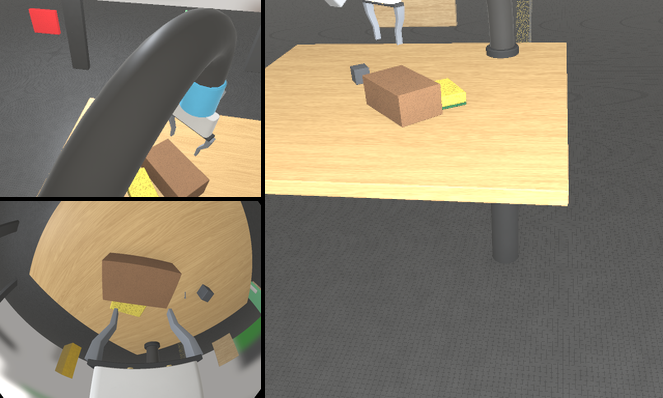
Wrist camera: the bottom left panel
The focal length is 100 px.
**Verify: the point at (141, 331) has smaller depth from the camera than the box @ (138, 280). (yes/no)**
No

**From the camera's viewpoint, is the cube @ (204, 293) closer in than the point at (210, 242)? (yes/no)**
No

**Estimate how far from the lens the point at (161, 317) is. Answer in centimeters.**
Approx. 37.0 centimeters

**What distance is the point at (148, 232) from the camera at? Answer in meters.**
Approx. 0.194 meters

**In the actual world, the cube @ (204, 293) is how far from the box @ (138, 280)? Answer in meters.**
Approx. 0.218 meters

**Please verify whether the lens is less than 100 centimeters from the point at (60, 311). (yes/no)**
No

